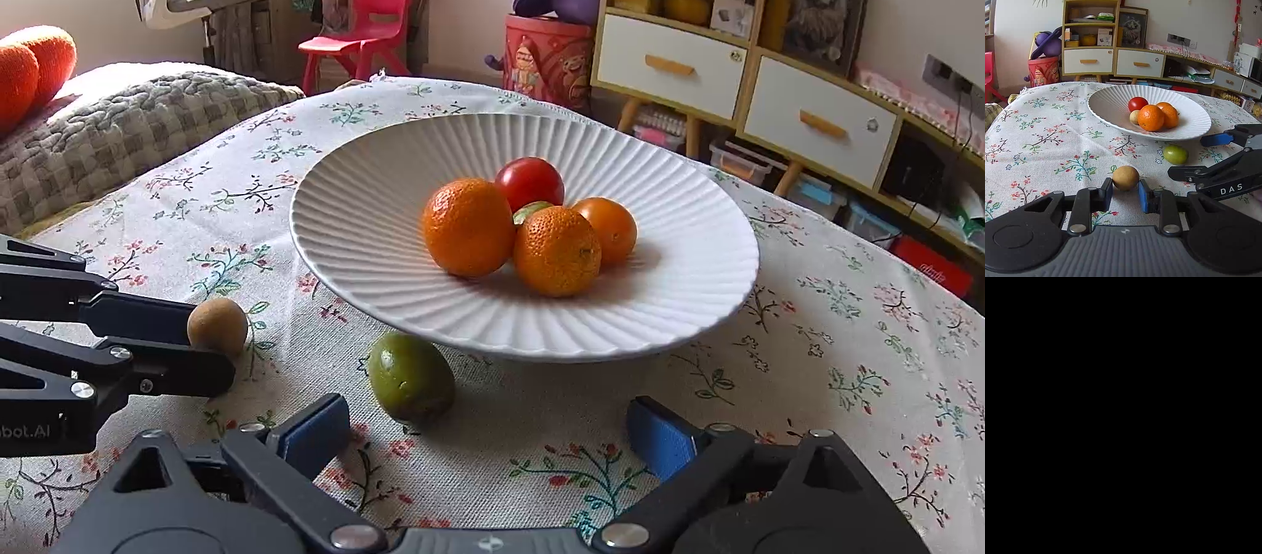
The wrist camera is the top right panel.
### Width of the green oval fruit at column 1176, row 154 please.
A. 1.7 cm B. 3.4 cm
B.

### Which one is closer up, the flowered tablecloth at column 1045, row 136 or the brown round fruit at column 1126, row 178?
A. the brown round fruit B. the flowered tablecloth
A.

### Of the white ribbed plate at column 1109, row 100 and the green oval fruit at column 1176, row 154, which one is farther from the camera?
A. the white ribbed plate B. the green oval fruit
A.

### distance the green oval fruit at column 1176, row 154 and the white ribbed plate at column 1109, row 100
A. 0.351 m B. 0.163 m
B.

